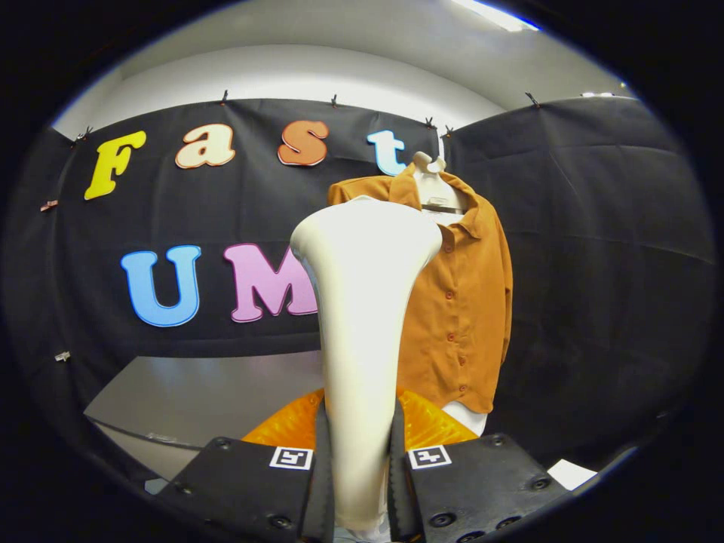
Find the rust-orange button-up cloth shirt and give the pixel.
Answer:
(462, 302)

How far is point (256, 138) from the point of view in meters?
0.79

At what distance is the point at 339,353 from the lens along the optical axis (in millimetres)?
102

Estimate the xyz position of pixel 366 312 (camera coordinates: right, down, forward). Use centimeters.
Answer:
(0.2, 2.0, 10.5)

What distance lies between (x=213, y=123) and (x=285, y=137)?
33.5 centimetres

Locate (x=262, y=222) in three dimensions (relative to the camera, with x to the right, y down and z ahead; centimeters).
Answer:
(-36.3, -20.6, 83.5)

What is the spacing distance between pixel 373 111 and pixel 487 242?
106.5 cm

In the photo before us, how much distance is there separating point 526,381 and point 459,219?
848 mm

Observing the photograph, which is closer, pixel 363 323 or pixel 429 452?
pixel 429 452

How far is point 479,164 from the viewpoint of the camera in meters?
1.08

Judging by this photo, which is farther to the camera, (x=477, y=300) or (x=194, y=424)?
(x=477, y=300)

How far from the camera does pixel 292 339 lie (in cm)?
90.6

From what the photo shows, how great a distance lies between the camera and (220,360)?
1.455 ft

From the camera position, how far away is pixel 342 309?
0.345 ft

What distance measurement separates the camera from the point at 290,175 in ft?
2.87

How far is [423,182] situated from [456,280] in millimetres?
236

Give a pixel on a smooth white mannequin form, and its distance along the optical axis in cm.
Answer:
[430,178], 46.9 cm

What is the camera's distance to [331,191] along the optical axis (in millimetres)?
420

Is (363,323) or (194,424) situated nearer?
(363,323)
